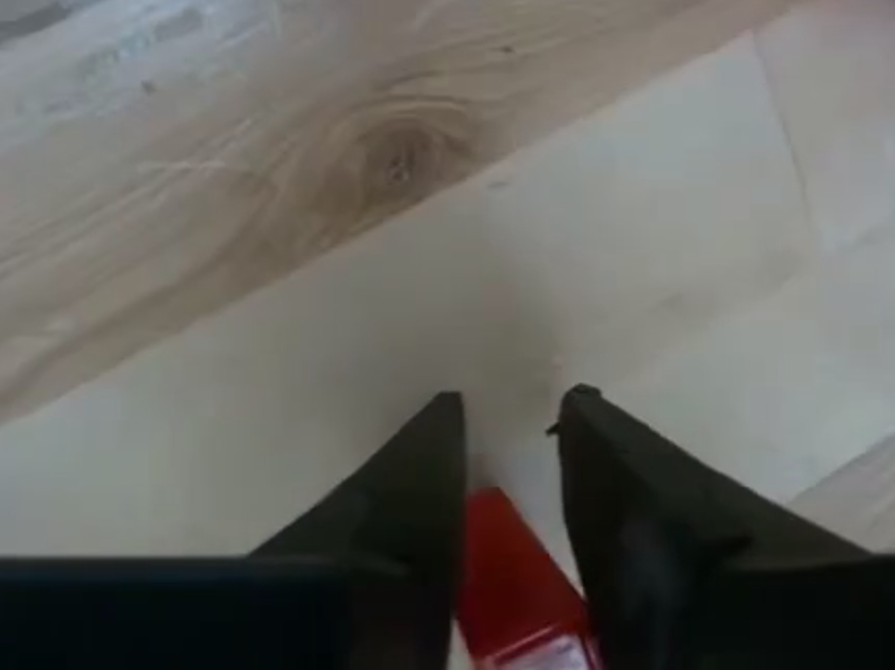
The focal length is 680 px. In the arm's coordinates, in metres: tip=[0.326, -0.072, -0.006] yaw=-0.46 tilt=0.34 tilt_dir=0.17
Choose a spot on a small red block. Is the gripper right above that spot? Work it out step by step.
Small red block: pixel (517, 591)
Spot straight below the gripper: (499, 405)
Offset right in the picture: about -0.006 m, after correcting for the viewing angle (in raw pixels, the point is right of the landing spot)
Offset up in the picture: about -0.019 m
Picture right, in the arm's axes = (cos(yaw), sin(yaw)) = (cos(-0.46), sin(-0.46)) = (0.896, -0.444)
Picture up, in the arm's axes = (-sin(yaw), cos(yaw)) = (0.444, 0.896)
Move = offset right * picture right + offset up * picture up = -0.006 * (0.896, -0.444) + (-0.019) * (0.444, 0.896) = (-0.014, -0.014) m
Target = tip + move = (0.326, -0.072) + (-0.014, -0.014) = (0.312, -0.086) m
Length of the move = sqrt((-0.014)^2 + (-0.014)^2) = 0.01980 m
Lined up (within 0.02 m)? 0.01980 < 0.02, so yes
